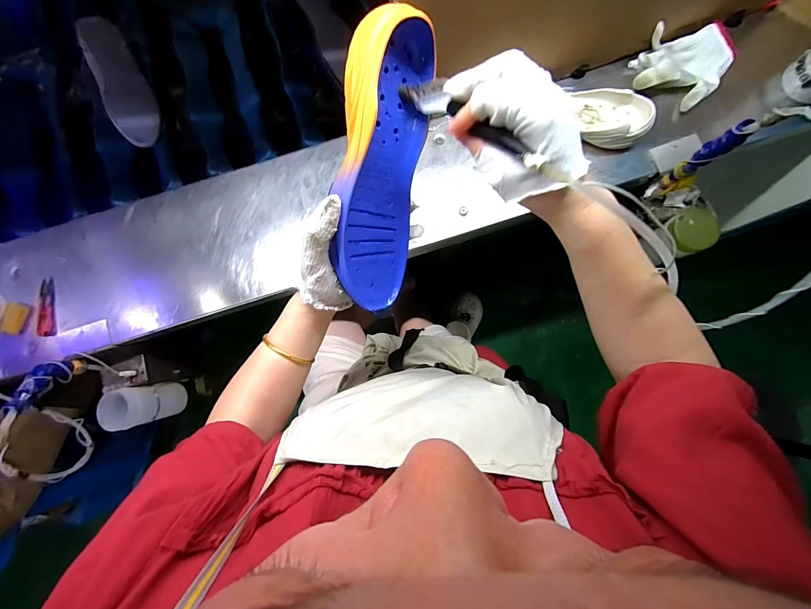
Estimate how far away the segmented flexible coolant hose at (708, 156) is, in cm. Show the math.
Edges: (656, 196), (757, 120)
True size ≈ 18.0 cm
Apparent size = √((757 − 656)² + (196 − 120)²) = 126 px
Focal length ≈ 340 px
Distance from the camera = focal length × true size ÷ apparent size = 340 × 18.0 ÷ 126 = 48.6 cm
